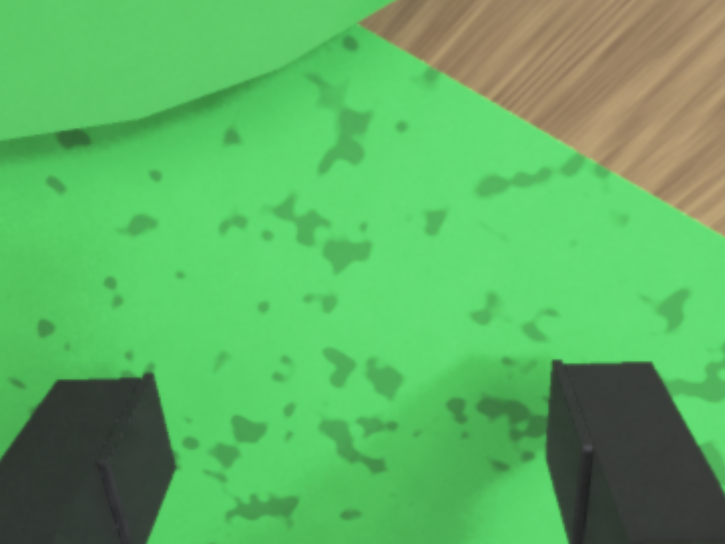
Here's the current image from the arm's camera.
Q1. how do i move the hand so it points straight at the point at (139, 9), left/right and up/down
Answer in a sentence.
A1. Centering the claw on the point at (139, 9) means moving it 3 cm left and 7 cm up.

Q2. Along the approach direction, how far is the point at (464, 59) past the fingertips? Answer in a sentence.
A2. The along-axis distance from the fingertips to the point at (464, 59) works out to 2 cm.

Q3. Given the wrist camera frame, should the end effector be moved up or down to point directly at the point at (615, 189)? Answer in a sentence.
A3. Pointing the TCP at the point at (615, 189) means moving it in the image up.

